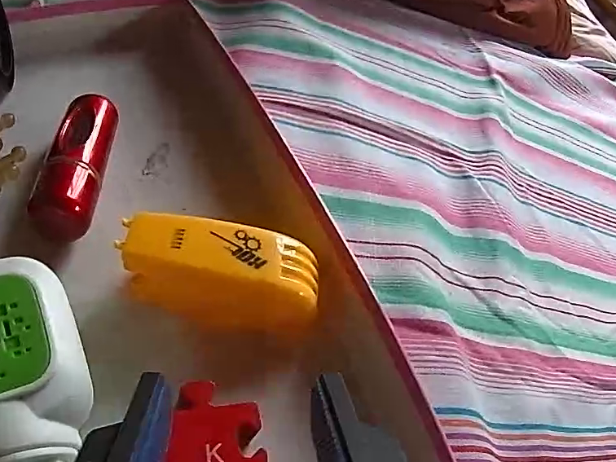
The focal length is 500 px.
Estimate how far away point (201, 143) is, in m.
0.236
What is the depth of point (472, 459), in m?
0.165
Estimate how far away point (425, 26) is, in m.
0.394
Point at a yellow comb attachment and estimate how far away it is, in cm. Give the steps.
Position in the image: (223, 275)
Opposite edges: (121, 260), (318, 291)
Apparent span = √((318 - 121)² + (291 - 260)²) = 199 px
True span ≈ 6.8 cm
Distance = focal length × true span / apparent span = 500 × 6.8 / 199 = 17.1 cm
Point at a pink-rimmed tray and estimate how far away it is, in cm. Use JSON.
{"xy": [309, 205], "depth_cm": 19.1}
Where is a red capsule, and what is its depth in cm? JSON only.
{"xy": [74, 166], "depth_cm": 18.5}
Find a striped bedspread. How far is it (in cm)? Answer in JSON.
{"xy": [537, 205], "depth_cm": 28.4}
